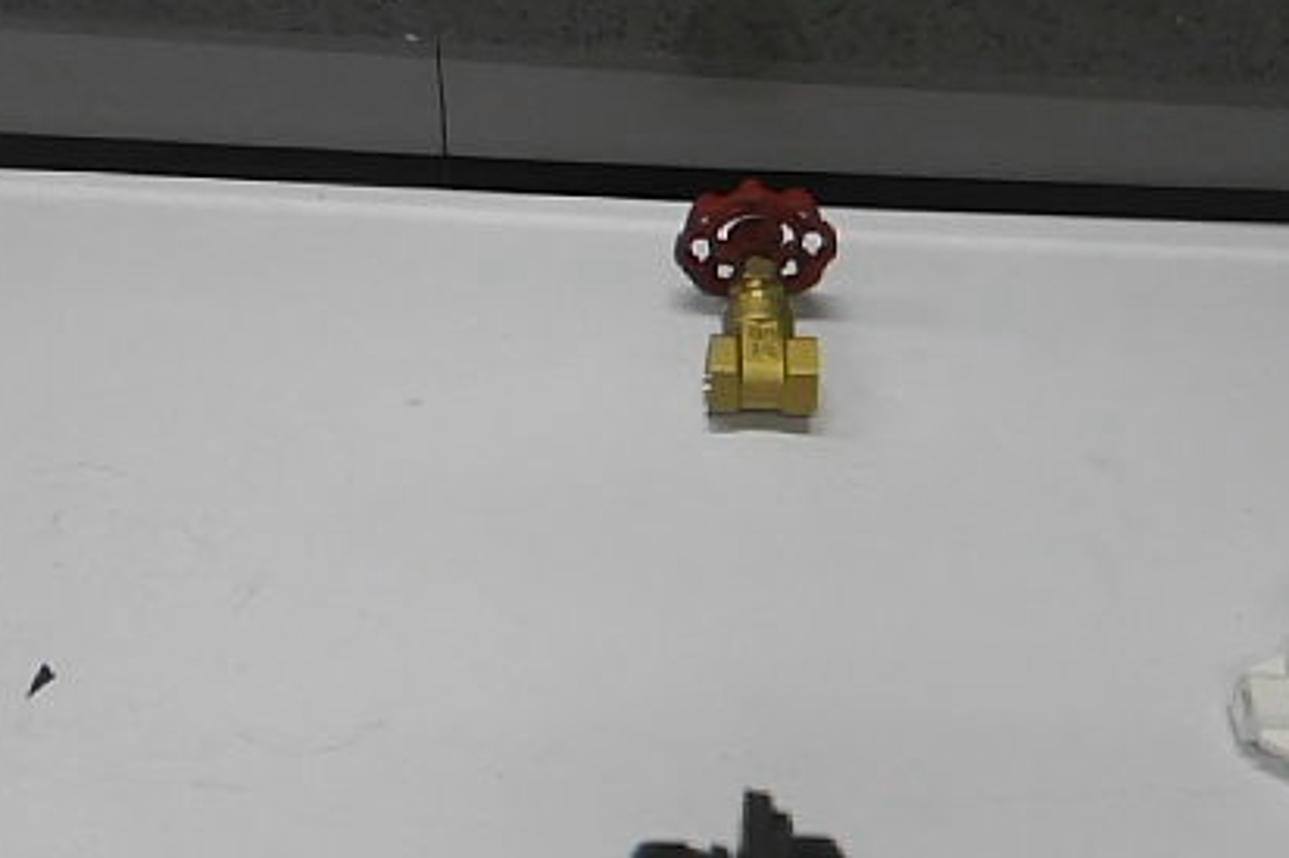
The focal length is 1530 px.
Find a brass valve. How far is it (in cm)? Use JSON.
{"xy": [759, 244], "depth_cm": 49.2}
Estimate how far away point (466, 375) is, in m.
0.482
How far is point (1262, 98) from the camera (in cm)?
53.6
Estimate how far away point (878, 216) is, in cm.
55.9
